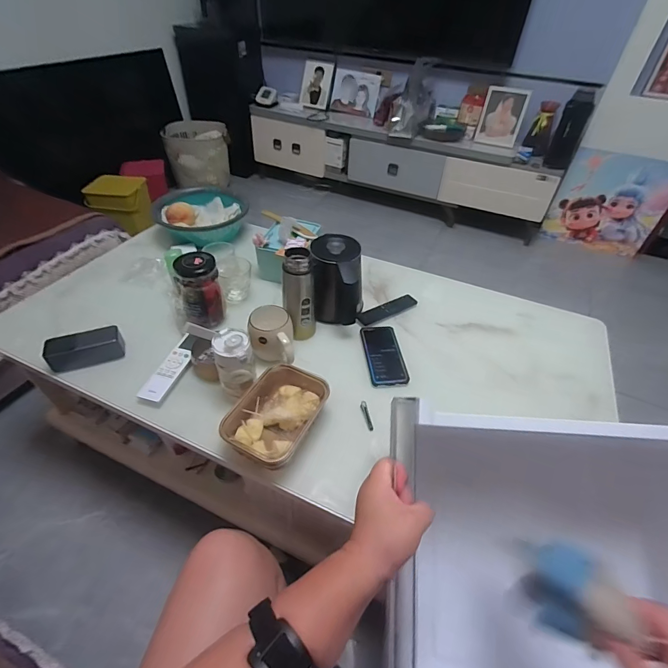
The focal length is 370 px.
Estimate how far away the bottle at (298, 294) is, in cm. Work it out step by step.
Edges: (295, 247), (300, 341)
Physical size across the line of sight ≈ 19.5 cm
Apparent size = √((300 - 295)² + (341 - 247)²) = 94 px
Distance from the camera = focal length · physical size / apparent size = 370 · 19.5 / 94 = 76.8 cm
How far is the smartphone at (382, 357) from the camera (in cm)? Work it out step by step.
Edges: (377, 326), (391, 386)
Physical size across the line of sight ≈ 13.2 cm
Apparent size = √((391 - 377)² + (386 - 326)²) = 62 px
Distance from the camera = focal length · physical size / apparent size = 370 · 13.2 / 62 = 78.8 cm
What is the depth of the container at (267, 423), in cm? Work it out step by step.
Edges: (302, 369), (246, 457)
Physical size across the line of sight ≈ 18.1 cm
Apparent size = √((302 - 246)² + (457 - 369)²) = 104 px
Distance from the camera = focal length · physical size / apparent size = 370 · 18.1 / 104 = 64.4 cm
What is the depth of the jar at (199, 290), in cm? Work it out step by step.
Edges: (190, 252), (209, 329)
Physical size across the line of sight ≈ 17.1 cm
Apparent size = √((209 - 190)² + (329 - 252)²) = 79 px
Distance from the camera = focal length · physical size / apparent size = 370 · 17.1 / 79 = 80.1 cm
